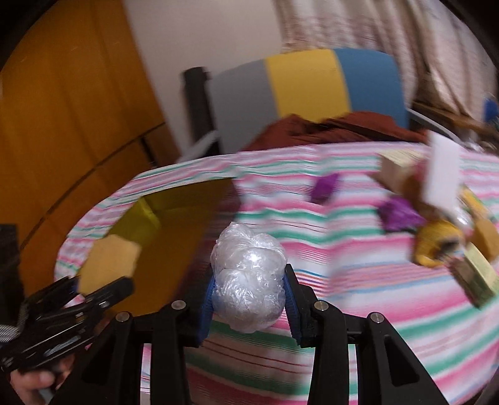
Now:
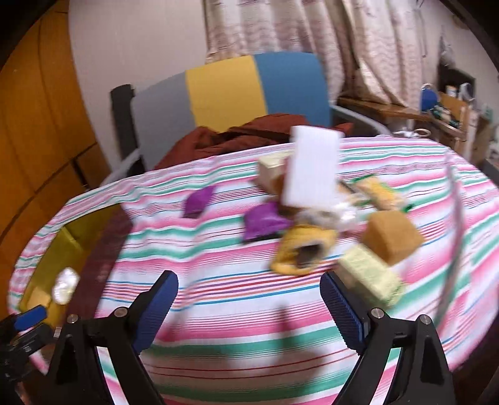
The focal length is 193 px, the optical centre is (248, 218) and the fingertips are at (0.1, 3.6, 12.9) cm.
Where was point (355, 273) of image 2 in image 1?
[474, 269]
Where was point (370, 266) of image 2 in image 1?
[482, 263]
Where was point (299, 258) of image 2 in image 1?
[438, 252]
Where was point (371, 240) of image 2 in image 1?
[478, 242]
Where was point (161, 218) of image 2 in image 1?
[282, 200]
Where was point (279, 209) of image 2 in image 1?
[414, 206]
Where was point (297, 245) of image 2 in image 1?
[442, 240]
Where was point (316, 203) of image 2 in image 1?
[445, 205]
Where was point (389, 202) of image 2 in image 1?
[480, 212]
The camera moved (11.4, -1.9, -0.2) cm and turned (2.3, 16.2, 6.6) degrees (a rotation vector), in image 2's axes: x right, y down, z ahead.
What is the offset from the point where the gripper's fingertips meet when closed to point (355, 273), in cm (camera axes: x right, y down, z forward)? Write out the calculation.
Same point in image 1: (474, 269)
Lens distortion: too large to triangulate
Depth by eye ≈ 14.5 cm
Right of the camera ≈ 9.4 cm
Down from the camera ≈ 4.9 cm
From the fingertips = (right, down, depth) - fingertips = (9.4, 4.9, 14.5) - (0.1, 3.6, 12.9) = (9.3, 1.3, 1.6) cm
Would the fingertips close on that exact spot? no
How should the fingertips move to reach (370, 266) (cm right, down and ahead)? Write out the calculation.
Same point in image 1: (482, 263)
Lens distortion: noticeable, but triangulation still works here
Without the rotation = (482, 263) rotated by (-2.3, -16.2, -6.6) degrees = (383, 241)
Shift in y = 241 - 266 = -25 px
Pixels from centre = 241 - 218 = 23 px
Depth = (focal length · move down - pixels from centre · move ahead) / shift = (193 · (-1.9) - 23 · (-0.2)) / (-25) = (-366.7 - (-4.6)) / (-25) = -362.1 / (-25) = 14.5 cm
Right of the camera ≈ 11.0 cm
Down from the camera ≈ 4.3 cm
From the fingertips = (right, down, depth) - fingertips = (11.0, 4.3, 14.5) - (0.1, 3.6, 12.9) = (10.9, 0.7, 1.6) cm
Would the fingertips close on that exact spot? no
